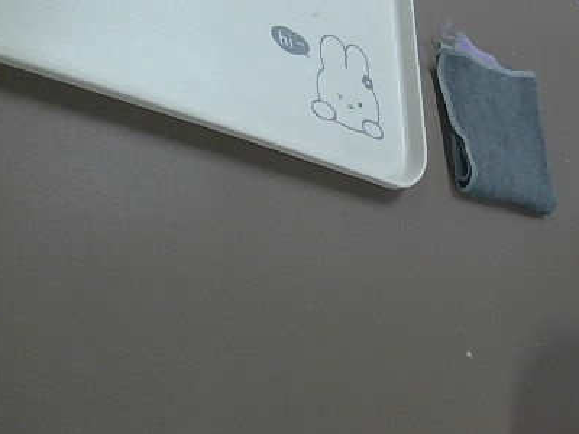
From where the picture was taken, point (x=324, y=71) is about 420 mm away.
A straight line from point (x=246, y=343) to point (x=445, y=113) would be 256 mm long.
The Euclidean distance from point (x=324, y=71) to point (x=311, y=363) measures 181 mm.
Point (x=110, y=342) appears at a camera distance of 285 mm.
The distance from the camera to point (x=311, y=363) is 348 mm.
